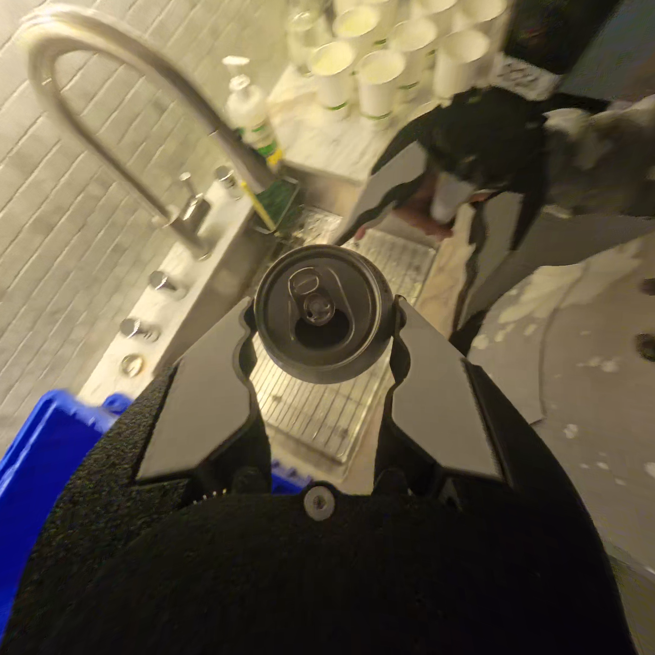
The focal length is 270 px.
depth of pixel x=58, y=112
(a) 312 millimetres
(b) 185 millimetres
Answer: a
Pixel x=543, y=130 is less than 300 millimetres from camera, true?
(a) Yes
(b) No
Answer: a
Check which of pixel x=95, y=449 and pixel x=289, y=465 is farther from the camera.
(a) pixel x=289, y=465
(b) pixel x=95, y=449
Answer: a
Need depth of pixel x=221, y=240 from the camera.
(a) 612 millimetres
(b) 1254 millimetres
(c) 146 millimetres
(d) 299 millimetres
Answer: a
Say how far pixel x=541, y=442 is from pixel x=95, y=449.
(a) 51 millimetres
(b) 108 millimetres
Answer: b
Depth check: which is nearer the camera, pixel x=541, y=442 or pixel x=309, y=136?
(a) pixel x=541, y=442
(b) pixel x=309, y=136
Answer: a
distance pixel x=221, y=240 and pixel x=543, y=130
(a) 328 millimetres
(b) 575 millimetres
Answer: b
